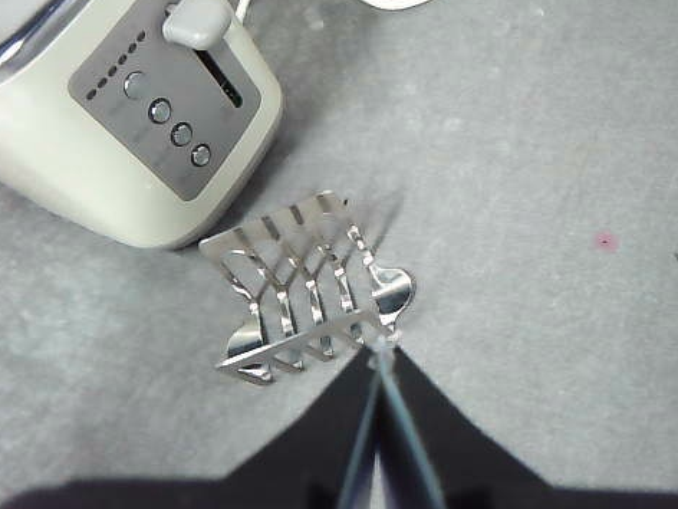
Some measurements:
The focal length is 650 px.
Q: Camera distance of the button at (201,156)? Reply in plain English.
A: The button at (201,156) has a depth from the camera of 383 mm.
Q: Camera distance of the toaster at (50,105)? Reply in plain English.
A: The toaster at (50,105) has a depth from the camera of 304 mm.
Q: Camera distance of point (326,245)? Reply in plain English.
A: Point (326,245) has a depth from the camera of 394 mm.
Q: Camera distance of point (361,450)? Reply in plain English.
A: Point (361,450) has a depth from the camera of 96 mm.
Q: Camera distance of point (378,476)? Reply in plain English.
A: Point (378,476) has a depth from the camera of 315 mm.
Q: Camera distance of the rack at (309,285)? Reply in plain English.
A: The rack at (309,285) has a depth from the camera of 393 mm.
